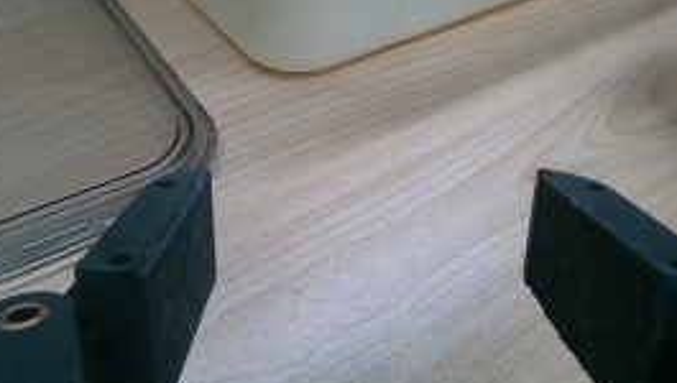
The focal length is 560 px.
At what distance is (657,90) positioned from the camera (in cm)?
22.6

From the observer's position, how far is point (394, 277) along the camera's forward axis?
0.509 feet

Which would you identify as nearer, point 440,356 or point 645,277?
point 645,277

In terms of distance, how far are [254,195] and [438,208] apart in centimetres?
5.7

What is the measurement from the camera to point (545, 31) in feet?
0.828

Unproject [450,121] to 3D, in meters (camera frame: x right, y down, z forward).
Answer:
(0.041, -0.026, 0.204)

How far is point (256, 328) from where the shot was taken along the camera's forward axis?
142 mm

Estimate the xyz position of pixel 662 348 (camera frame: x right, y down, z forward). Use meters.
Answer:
(0.040, 0.020, 0.071)

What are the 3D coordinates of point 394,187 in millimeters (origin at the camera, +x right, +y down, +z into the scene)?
(18, -1, 179)

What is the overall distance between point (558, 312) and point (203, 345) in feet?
0.277

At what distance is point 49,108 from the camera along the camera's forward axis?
0.192m

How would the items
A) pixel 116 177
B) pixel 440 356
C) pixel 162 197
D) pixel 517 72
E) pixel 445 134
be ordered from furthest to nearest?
pixel 517 72
pixel 445 134
pixel 116 177
pixel 440 356
pixel 162 197

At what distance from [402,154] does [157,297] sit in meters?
0.129

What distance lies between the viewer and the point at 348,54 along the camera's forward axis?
0.711ft

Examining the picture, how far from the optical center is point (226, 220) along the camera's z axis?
0.540 ft

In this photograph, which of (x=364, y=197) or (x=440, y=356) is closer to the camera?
(x=440, y=356)

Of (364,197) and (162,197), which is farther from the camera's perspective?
(364,197)

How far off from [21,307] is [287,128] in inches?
5.29

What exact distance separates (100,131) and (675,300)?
17.2cm

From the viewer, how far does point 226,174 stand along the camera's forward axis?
6.99 inches

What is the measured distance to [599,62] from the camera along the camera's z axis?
23.8cm

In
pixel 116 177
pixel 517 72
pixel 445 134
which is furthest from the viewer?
pixel 517 72
